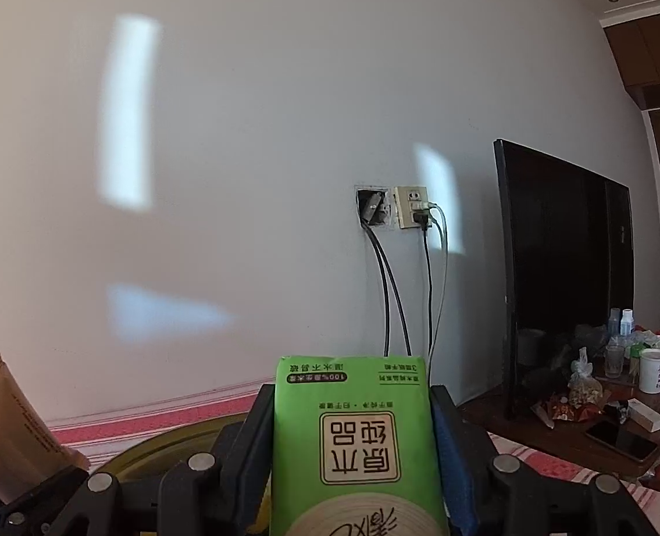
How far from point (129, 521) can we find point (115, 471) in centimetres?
18.6

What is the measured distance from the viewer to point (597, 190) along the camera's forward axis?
0.78 m

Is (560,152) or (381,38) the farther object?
(560,152)

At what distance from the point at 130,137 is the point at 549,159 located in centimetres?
78.6

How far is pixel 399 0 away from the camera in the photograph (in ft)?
2.31

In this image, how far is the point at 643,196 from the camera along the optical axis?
1.72 metres

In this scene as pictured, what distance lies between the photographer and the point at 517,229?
56.8cm

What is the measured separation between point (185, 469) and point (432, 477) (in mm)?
65

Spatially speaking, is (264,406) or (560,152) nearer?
(264,406)

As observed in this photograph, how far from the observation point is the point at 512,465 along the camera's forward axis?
67 millimetres

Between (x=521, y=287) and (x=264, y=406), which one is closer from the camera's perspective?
(x=264, y=406)

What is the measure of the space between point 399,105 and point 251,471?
746mm

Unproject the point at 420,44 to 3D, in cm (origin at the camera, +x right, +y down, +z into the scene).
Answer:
(20.7, -55.0, 72.7)

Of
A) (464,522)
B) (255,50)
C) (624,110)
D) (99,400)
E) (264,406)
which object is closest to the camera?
(464,522)

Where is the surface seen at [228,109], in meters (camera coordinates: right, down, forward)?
(-0.168, -0.262, 0.529)

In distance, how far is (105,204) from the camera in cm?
44.4

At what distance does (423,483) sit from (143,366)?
0.50 m

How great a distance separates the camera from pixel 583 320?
0.72 metres

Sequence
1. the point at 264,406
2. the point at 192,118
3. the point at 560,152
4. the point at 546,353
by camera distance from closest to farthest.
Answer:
the point at 264,406, the point at 192,118, the point at 546,353, the point at 560,152

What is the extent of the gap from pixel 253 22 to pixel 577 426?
99.8 centimetres

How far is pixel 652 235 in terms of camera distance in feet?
6.00

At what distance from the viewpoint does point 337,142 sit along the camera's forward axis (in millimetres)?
621

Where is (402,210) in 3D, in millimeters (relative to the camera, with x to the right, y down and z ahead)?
(138, -112, 678)
